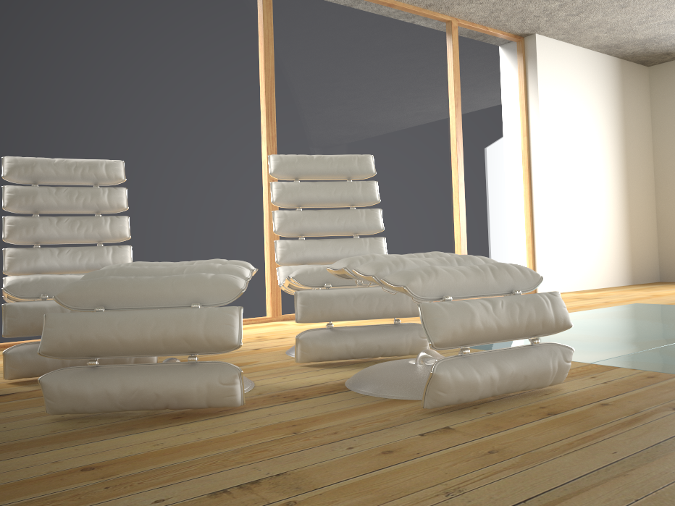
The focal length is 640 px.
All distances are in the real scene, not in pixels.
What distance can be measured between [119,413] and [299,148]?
114 inches

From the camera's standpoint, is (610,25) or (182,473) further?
(610,25)

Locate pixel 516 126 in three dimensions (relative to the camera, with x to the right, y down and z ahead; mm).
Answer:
(1686, -1192, 5982)

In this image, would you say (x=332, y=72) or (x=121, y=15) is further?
(x=332, y=72)

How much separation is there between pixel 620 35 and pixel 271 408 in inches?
225

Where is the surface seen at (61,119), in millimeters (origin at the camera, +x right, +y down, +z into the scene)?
(-1531, -741, 3550)

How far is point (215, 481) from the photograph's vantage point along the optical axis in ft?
4.26

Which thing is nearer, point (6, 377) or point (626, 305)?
point (6, 377)

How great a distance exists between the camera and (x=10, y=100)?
339 centimetres

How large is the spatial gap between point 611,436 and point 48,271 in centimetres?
250

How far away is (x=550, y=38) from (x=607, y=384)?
4903 millimetres

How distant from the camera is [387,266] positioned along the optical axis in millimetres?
1990

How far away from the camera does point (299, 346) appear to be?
253 cm

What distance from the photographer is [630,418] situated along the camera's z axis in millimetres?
1641

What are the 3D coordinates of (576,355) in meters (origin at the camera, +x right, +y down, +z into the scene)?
(0.96, 0.41, 2.59)

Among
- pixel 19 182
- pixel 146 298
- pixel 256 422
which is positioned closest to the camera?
pixel 256 422

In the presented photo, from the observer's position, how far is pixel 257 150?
4.30 metres

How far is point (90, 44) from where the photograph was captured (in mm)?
3646

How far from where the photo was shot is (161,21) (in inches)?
154

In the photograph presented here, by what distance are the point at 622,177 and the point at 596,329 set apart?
3997 mm

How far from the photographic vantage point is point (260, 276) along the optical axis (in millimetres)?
4290

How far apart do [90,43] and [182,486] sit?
122 inches

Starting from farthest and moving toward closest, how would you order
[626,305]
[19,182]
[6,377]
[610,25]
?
[610,25]
[626,305]
[19,182]
[6,377]
